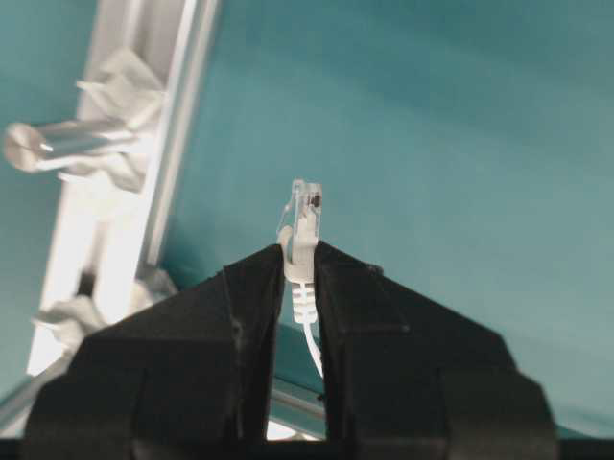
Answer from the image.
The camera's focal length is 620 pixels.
measured depth of the spot at <53, 103> (cm) ... 24.2
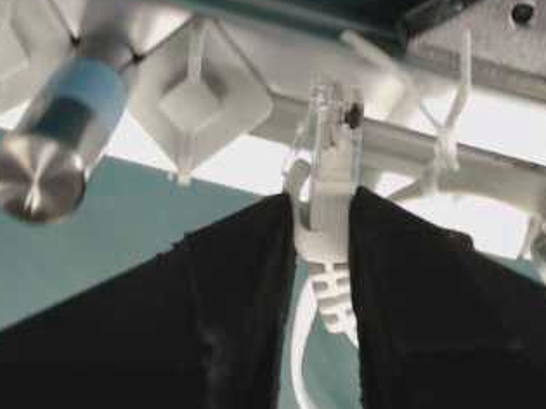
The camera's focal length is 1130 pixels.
measured depth of the spot at <539, 156> (cm) ... 19.1
